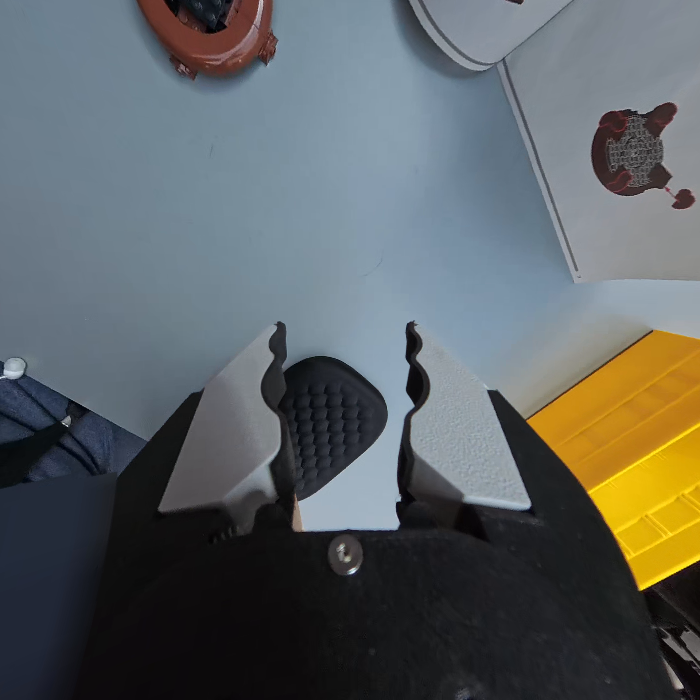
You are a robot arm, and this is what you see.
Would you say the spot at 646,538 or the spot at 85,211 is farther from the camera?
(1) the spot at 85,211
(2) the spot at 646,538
2

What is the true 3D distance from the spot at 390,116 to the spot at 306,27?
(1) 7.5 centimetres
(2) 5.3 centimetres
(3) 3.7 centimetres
1

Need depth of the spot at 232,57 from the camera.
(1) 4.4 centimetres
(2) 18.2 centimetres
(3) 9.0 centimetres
2

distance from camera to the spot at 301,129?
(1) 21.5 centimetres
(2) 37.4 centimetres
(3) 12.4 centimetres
1

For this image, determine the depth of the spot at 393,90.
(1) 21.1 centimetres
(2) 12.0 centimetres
1

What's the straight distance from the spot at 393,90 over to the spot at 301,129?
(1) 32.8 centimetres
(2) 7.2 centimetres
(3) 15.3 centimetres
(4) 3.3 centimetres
2

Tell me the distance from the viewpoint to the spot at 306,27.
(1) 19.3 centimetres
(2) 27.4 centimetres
1

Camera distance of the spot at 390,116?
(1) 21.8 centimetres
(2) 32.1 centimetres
1

